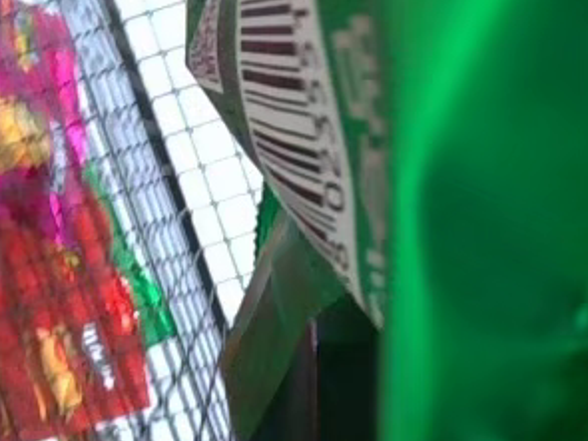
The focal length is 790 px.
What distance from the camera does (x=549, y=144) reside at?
5.0cm

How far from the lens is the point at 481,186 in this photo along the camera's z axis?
5.2 centimetres

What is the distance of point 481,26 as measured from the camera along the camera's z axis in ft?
0.164

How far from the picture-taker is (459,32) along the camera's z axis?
51mm

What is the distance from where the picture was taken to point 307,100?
7.5 centimetres

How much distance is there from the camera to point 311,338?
2.99 inches
